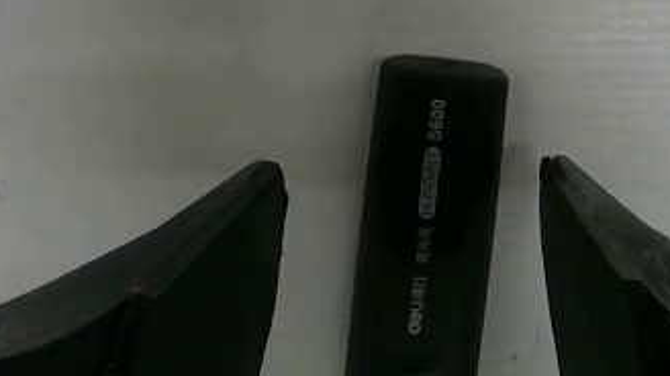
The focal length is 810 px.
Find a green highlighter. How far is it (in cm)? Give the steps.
Pixel: (425, 272)
Edge pixels: (352, 300), (484, 312)
Size in the image = √((484 − 352)² + (312 − 300)²) = 133 px
Physical size ≈ 2.6 cm
Distance from the camera = focal length × physical size ÷ size in the image = 810 × 2.6 ÷ 133 = 15.8 cm
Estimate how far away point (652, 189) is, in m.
0.157
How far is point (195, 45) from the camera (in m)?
0.154
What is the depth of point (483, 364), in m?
0.173
